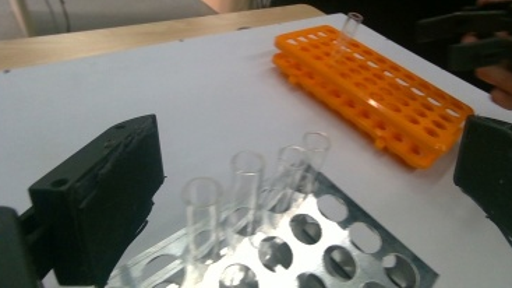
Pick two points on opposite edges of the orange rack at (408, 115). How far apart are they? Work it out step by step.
Actual size ≈ 23.5 cm
Edges: (277, 40), (452, 144)
Size in the image = √((452 - 277)² + (144 - 40)²) = 204 px
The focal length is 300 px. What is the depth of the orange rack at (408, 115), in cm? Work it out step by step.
Depth = focal length · actual size / size in the image = 300 · 23.5 / 204 = 34.6 cm
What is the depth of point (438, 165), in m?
0.348
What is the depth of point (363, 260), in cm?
15.8
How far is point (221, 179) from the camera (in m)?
0.269
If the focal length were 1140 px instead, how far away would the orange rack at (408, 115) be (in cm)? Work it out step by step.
Depth = focal length · actual size / size in the image = 1140 · 23.5 / 204 = 131.3 cm
